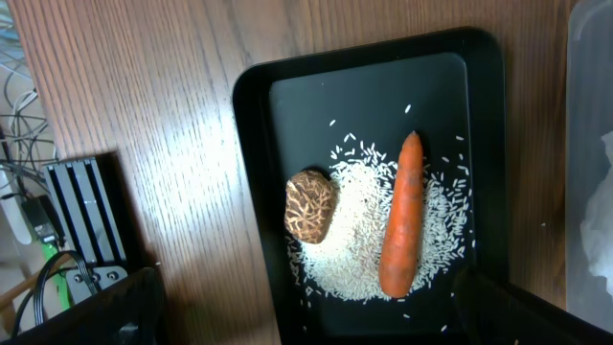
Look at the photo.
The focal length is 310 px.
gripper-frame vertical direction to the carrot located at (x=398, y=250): It's down in the gripper's frame.
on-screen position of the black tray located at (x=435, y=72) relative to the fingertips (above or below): Above.
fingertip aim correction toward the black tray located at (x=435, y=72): 4 inches right; 1 inch up.
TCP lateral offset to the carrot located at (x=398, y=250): 3 inches right.
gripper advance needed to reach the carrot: 5 inches.
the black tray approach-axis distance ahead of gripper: 7 inches.
